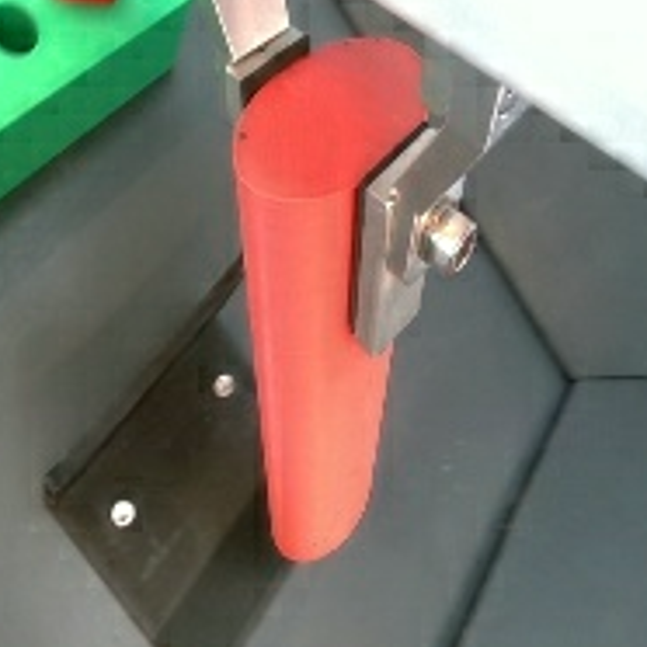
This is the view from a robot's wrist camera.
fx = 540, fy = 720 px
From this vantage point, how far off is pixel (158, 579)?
27.1 cm

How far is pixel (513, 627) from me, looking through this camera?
34.3 cm

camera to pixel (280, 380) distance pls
15.4 cm

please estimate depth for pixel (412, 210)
10.7 cm

